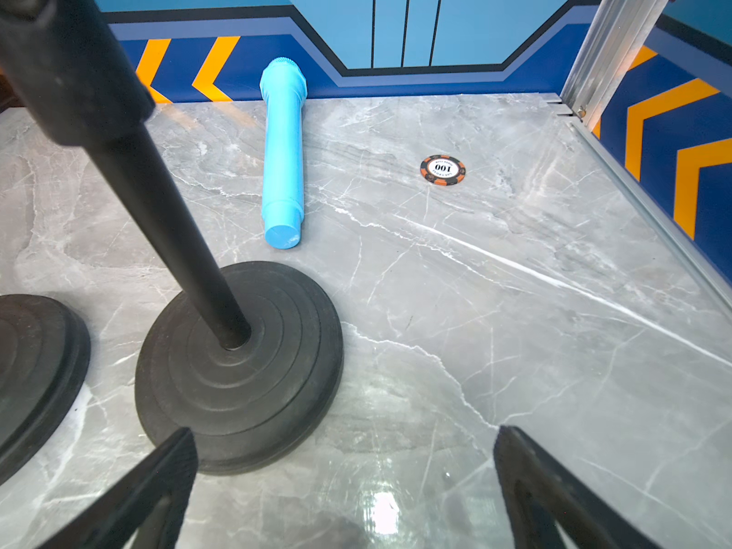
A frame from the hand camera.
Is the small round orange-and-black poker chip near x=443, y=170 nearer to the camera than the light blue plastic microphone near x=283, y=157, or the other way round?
light blue plastic microphone
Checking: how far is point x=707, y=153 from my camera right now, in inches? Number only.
12
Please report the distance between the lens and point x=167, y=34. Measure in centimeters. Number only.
34
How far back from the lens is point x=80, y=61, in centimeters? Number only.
6
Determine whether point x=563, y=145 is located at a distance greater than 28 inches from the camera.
No.
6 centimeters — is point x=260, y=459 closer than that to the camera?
No.
